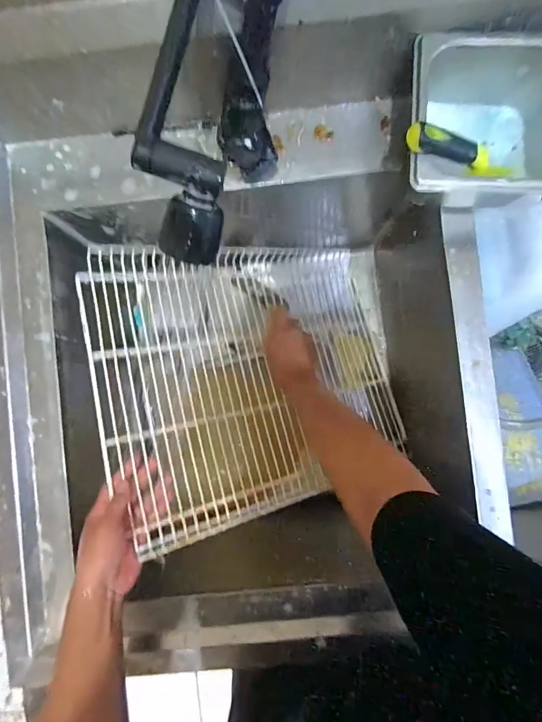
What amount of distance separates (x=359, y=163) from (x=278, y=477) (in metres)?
0.442

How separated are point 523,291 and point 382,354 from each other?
0.948 feet

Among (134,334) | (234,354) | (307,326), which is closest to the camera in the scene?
(134,334)

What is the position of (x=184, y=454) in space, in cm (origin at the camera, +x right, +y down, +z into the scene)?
(-11.8, 12.7, 49.3)

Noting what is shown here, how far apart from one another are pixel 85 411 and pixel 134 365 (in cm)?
8.7

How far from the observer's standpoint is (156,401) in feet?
1.637

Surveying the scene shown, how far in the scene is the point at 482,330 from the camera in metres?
0.437

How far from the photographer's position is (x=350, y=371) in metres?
0.648

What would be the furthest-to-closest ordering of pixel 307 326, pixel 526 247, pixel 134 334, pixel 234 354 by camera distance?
1. pixel 307 326
2. pixel 234 354
3. pixel 134 334
4. pixel 526 247

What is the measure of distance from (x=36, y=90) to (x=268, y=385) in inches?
17.76

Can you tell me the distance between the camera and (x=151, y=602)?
51.2 centimetres

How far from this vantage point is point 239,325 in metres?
0.584

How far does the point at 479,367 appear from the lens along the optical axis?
1.442 ft

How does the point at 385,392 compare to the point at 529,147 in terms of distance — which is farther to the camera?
the point at 385,392

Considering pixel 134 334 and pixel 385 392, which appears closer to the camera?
pixel 134 334

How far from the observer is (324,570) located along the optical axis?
19.62 inches

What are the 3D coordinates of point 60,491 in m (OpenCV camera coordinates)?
(-0.260, 0.161, 0.449)

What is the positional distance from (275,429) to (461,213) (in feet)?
1.251

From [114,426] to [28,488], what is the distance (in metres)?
0.122

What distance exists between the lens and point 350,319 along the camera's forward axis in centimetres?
69.3

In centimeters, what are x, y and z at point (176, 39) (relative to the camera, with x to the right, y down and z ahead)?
(-7.1, -24.0, 27.0)

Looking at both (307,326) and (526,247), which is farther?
(307,326)

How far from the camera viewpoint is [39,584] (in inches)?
17.34
